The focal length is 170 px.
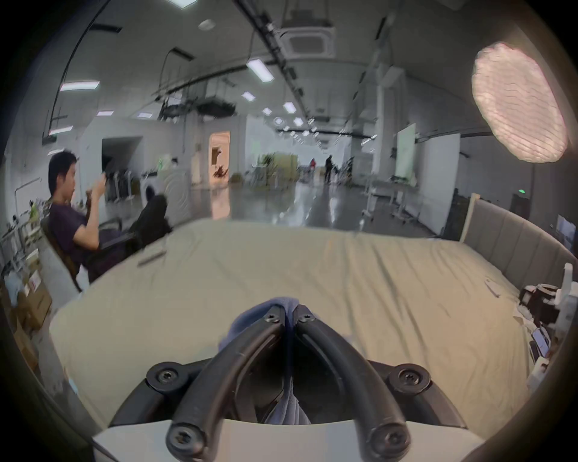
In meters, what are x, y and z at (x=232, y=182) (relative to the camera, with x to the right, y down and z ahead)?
(-2.291, -2.005, 6.487)

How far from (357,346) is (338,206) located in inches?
143.51

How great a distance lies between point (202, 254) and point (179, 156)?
7.403 m

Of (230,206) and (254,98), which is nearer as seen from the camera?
(230,206)

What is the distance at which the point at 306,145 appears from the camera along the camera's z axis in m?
6.441

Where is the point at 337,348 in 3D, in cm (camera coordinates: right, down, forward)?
(2.0, 5.0, 6.0)

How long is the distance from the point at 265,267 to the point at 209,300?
0.776 ft

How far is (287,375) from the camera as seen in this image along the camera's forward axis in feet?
0.272

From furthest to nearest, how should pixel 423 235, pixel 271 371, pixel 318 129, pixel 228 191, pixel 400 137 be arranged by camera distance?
pixel 318 129 > pixel 228 191 > pixel 400 137 > pixel 423 235 > pixel 271 371

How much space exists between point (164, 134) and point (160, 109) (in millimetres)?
1063

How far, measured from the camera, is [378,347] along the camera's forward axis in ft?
1.000

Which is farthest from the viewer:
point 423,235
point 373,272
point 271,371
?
point 423,235

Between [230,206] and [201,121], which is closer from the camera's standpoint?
[230,206]

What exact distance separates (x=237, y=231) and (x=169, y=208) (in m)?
1.756

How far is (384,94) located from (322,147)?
10.677 feet

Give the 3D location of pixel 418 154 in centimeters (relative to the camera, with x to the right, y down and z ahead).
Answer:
(296.6, -178.1, 292.9)

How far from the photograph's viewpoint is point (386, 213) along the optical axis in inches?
136.73

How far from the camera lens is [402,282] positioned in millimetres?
526

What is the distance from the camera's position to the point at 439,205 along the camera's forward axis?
7.264 ft

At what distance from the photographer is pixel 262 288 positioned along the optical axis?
50.3 cm

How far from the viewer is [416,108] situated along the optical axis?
418.5cm

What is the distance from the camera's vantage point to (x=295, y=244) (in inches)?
31.46

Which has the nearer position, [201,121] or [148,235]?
[148,235]
